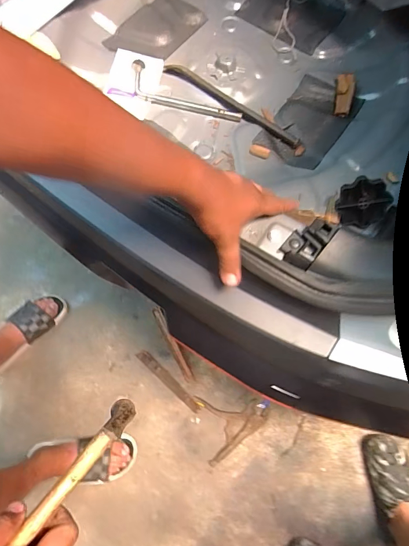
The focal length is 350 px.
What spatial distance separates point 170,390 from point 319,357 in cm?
65.1

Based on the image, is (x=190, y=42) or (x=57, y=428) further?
(x=57, y=428)

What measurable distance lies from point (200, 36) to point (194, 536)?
122.1cm

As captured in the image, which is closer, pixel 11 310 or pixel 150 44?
pixel 150 44

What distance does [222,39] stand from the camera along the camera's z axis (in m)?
0.825

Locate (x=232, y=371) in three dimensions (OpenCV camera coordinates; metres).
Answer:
(0.043, 0.154, 0.552)

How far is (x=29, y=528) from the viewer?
32.6 centimetres

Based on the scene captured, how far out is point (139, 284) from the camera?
0.558 meters

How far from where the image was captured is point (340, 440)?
3.068 feet

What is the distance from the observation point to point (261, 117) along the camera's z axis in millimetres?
736

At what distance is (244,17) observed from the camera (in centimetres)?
84.2

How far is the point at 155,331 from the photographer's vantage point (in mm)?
1046

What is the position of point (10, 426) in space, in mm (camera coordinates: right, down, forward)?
(-547, 434, 994)

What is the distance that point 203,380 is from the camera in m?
1.003

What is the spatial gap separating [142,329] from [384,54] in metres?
0.899

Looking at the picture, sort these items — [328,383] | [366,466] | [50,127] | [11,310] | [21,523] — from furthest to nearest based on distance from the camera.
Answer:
[11,310] → [366,466] → [328,383] → [21,523] → [50,127]

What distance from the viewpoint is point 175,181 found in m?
0.328

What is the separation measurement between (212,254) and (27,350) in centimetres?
84.6

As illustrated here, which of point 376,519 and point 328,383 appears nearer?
point 328,383

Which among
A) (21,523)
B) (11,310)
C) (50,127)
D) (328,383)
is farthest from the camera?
(11,310)

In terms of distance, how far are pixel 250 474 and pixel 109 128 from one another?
933 mm

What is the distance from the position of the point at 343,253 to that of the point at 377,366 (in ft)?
0.467

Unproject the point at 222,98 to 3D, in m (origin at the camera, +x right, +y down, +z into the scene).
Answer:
(0.039, -0.381, 0.768)
